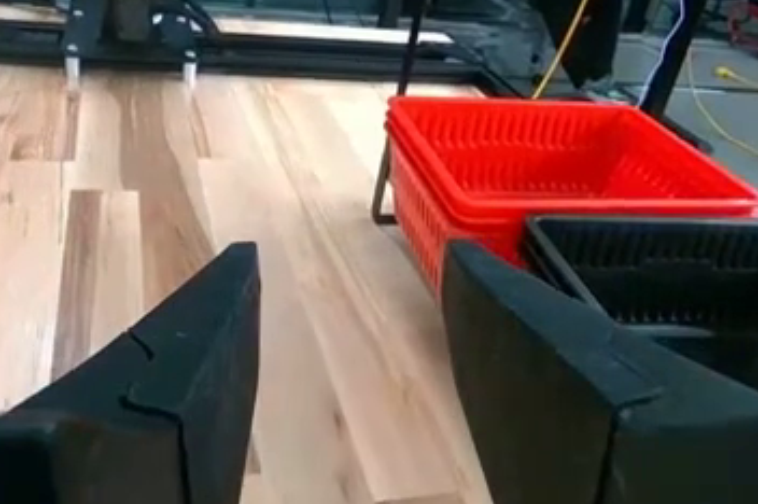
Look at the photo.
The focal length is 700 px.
Q: I want a half-size crop that excludes the part of the red basket at pixel (498, 160). Which half do I discard, right or left?
A: right
Q: If I flick the red basket at pixel (498, 160) sideways toward whichever left-or-right border of the image is closest, does it go left or right?
A: right
